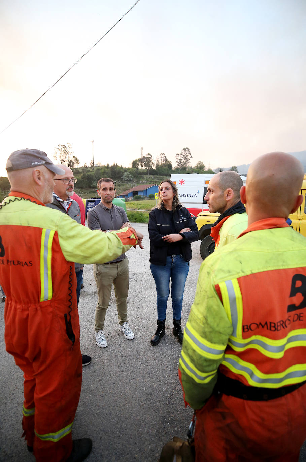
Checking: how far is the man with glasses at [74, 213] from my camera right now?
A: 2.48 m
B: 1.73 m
A
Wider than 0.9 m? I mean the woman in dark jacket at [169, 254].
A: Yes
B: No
B
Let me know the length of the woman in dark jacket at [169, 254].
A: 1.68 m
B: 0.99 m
A
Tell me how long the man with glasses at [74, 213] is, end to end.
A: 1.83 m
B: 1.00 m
A
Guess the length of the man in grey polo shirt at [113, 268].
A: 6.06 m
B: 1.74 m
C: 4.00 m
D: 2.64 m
B
